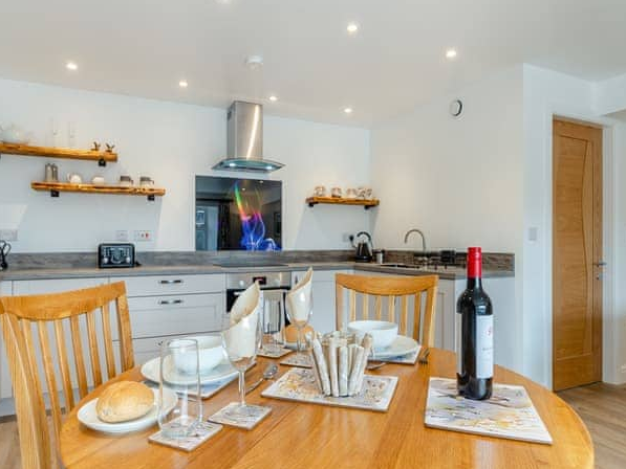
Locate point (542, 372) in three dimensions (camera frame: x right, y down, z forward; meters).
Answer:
(1.63, 0.98, 3.01)

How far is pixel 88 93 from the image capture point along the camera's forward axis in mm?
3423

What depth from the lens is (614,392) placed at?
320cm

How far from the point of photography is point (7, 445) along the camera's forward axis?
2.32 metres

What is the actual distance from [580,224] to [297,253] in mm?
2453

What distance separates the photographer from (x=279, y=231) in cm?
417

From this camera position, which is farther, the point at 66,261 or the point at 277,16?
the point at 66,261

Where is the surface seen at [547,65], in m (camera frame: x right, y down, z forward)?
(1.66, -1.20, 2.97)

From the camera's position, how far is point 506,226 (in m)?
3.02

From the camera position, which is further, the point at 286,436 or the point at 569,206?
the point at 569,206

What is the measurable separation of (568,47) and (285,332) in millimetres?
2623

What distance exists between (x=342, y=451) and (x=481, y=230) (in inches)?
112

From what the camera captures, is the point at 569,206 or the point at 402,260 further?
the point at 402,260

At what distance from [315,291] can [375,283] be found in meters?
1.95

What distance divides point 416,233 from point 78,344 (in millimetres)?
3201

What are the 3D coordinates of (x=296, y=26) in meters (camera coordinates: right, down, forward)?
(-0.10, -1.19, 2.40)

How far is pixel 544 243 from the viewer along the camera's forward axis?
9.88 ft

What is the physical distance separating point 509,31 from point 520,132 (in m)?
0.73

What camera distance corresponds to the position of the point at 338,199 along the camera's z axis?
4203 mm

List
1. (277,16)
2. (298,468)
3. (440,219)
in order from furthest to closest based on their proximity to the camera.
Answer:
1. (440,219)
2. (277,16)
3. (298,468)

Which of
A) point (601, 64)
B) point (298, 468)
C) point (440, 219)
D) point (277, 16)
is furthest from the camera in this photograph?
point (440, 219)

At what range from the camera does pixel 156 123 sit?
367 cm

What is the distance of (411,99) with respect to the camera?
12.0 ft
